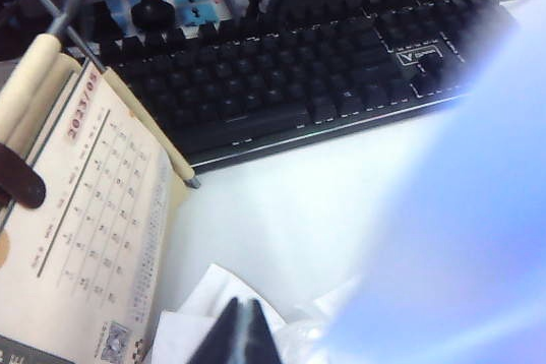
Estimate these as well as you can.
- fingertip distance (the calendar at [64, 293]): 6in.
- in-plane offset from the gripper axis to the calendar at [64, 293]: Left: 4in / down: 4in.
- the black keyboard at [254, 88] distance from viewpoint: 15in.
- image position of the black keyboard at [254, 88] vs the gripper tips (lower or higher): Higher.
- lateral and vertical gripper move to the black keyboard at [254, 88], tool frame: Left: 1in / down: 3in.
